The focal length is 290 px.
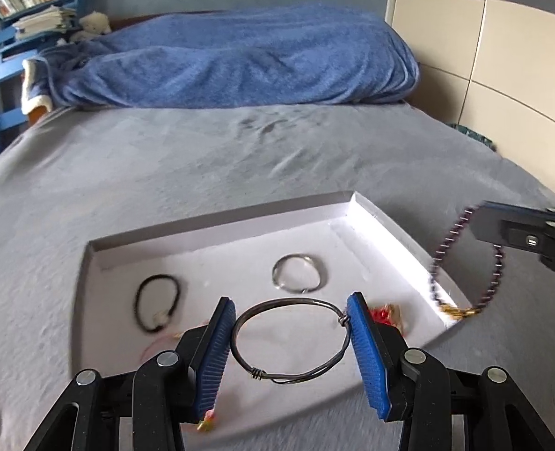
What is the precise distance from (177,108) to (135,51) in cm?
29.2

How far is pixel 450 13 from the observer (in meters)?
1.067

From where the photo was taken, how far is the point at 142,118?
2.158ft

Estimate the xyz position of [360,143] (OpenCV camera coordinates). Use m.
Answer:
(0.170, -0.172, 0.566)

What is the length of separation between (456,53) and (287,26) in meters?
0.986

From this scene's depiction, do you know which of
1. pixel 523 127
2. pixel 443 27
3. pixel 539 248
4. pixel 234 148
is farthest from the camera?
pixel 443 27

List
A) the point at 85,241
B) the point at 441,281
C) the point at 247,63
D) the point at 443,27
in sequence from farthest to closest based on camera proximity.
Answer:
the point at 443,27 > the point at 247,63 > the point at 85,241 > the point at 441,281

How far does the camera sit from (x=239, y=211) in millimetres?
277

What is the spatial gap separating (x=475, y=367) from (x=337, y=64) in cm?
92.1

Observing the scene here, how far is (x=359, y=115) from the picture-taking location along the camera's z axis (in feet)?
2.517

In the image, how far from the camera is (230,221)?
278mm

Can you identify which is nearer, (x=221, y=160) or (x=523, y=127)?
(x=221, y=160)

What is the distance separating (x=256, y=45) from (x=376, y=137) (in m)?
0.558

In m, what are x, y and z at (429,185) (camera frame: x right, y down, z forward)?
(0.259, -0.070, 0.441)

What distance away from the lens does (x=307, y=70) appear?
2.777 ft

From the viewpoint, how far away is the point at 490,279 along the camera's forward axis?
263 mm

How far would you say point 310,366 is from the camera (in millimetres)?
188

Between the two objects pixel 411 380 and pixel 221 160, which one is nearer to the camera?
pixel 411 380

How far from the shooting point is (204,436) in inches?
5.53

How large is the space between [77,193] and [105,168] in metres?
0.082

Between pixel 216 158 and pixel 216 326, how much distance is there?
397 mm

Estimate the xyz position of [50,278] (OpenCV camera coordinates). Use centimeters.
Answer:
(-23.7, 5.2, 22.7)

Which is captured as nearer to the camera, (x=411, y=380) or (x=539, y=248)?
(x=411, y=380)
